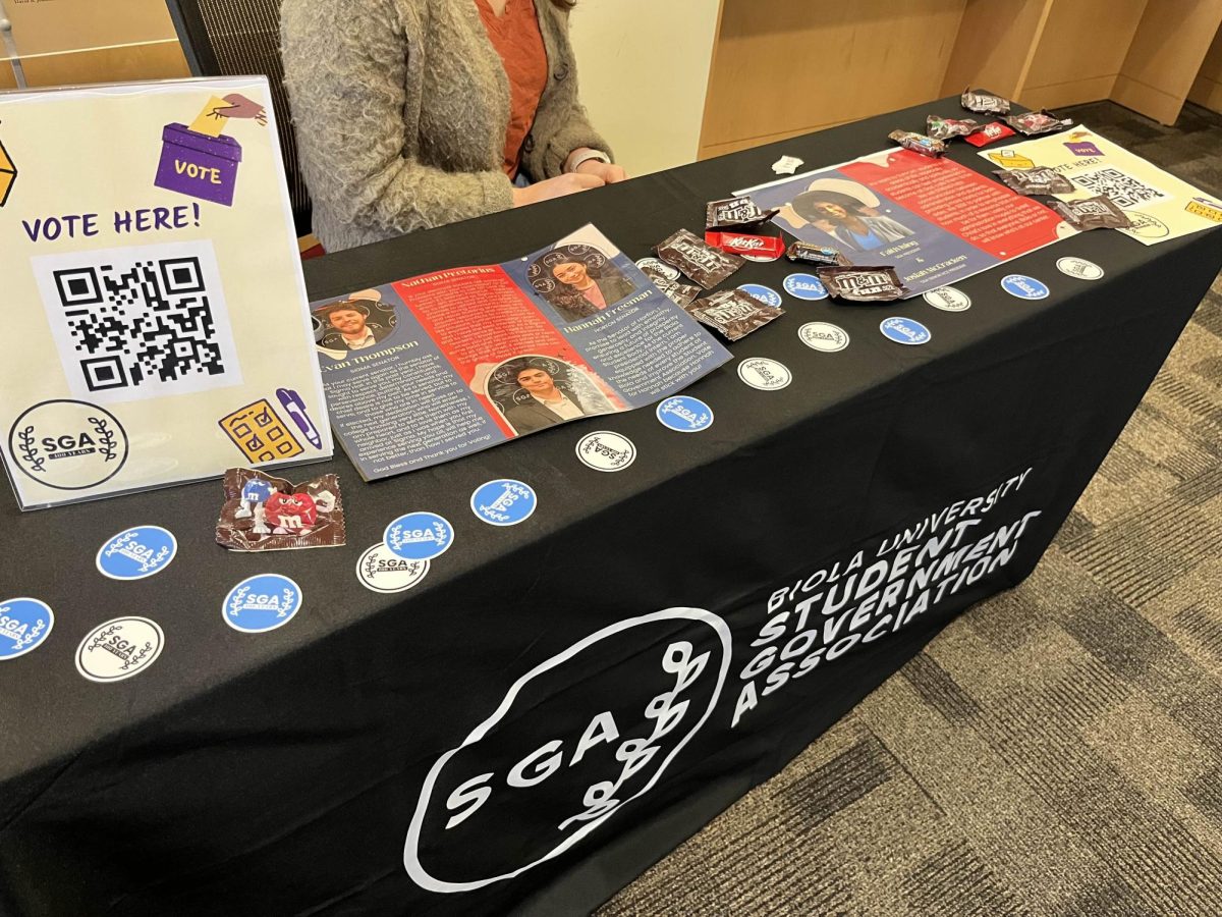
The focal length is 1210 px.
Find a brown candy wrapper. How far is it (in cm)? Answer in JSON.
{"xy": [279, 513], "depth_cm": 80.3}
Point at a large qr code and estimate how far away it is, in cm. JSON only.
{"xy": [140, 320], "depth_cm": 73.9}
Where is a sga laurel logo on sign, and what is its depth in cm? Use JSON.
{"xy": [567, 750], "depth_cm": 100.5}
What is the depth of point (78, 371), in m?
0.74
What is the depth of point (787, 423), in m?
0.92
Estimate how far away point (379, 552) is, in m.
0.80
